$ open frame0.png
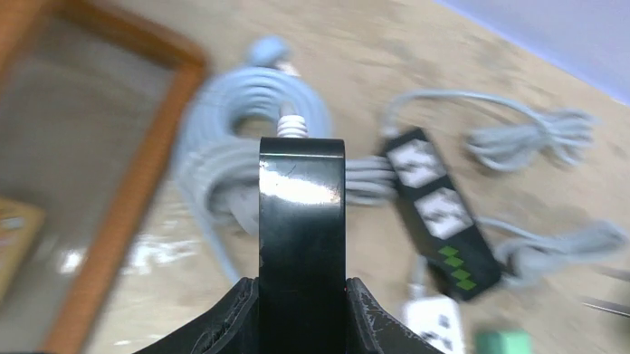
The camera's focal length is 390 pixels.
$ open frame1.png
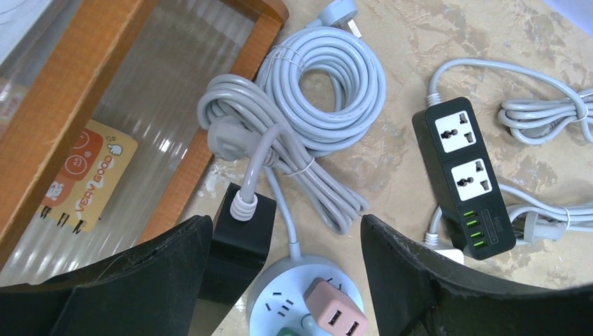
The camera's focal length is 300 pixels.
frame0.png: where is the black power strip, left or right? right
